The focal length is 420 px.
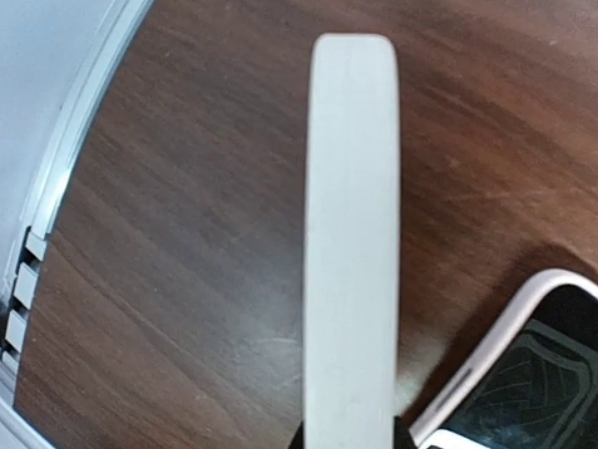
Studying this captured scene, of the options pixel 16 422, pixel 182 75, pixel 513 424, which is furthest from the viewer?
pixel 16 422

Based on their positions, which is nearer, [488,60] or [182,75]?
[488,60]

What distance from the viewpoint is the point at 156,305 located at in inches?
5.91

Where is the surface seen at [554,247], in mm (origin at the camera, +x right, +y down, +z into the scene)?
(82, 8, 119)

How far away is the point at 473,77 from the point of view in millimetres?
121

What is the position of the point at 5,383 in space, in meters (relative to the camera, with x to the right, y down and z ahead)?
(-0.166, 0.087, 0.188)

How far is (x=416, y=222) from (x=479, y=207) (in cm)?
2.1

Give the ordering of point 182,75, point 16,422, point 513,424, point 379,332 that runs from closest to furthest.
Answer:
point 379,332
point 513,424
point 182,75
point 16,422

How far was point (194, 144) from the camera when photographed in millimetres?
143

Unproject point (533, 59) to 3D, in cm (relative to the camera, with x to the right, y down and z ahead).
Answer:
(7.6, -5.5, 11.6)

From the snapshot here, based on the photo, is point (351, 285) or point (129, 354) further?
point (129, 354)

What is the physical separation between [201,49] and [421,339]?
4.94 inches

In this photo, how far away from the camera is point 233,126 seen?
13.9cm

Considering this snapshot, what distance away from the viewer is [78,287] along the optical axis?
0.159 metres

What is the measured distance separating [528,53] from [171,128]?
0.412 feet

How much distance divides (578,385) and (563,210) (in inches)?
2.33

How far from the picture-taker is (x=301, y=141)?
13.4cm

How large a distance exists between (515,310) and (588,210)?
4.3 cm

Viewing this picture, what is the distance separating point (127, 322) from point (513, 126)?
0.156m

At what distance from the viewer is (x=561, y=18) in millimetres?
113

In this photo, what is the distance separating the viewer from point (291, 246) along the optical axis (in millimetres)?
137

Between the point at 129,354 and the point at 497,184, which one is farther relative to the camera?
the point at 129,354

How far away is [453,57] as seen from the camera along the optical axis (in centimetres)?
12.2
